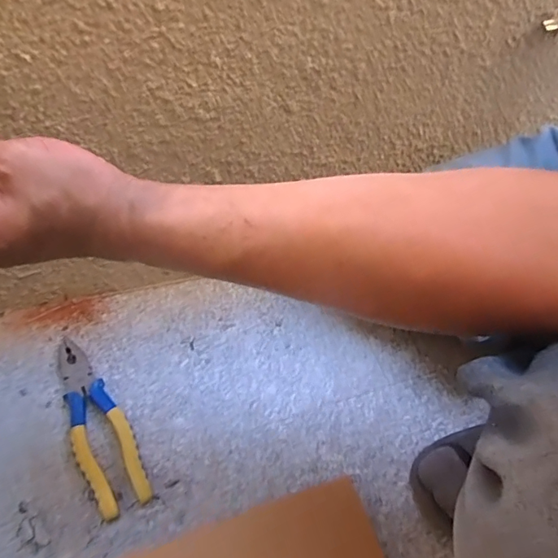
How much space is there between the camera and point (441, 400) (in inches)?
20.58

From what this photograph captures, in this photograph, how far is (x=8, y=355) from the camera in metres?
0.508

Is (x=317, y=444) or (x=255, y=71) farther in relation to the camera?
(x=317, y=444)

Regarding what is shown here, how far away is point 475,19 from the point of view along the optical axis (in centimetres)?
39.6

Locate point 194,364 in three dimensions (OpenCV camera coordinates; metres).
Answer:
(-0.095, 0.097, 0.520)

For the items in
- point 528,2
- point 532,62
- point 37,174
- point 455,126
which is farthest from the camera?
point 455,126

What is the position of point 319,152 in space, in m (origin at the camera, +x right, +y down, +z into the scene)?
(0.041, -0.130, 0.475)

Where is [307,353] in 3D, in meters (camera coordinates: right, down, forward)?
(0.034, 0.087, 0.542)

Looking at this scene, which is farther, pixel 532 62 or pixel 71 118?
pixel 532 62

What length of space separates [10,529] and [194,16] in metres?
0.461

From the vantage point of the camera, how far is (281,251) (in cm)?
24.2

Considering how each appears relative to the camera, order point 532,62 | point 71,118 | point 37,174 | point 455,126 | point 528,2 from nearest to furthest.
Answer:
point 37,174, point 71,118, point 528,2, point 532,62, point 455,126

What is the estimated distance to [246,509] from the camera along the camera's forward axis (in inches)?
17.39

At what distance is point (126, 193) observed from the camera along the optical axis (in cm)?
25.4

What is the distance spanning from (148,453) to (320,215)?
33.9 centimetres

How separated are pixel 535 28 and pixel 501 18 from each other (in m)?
0.048

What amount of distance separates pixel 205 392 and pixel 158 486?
10.2 centimetres

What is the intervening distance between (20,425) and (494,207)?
0.478m

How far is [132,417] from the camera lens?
0.482 m

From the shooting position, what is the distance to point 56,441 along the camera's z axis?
46.3 cm

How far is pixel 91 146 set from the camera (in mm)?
384

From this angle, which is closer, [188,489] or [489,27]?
[489,27]

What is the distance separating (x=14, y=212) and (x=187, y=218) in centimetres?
8.6
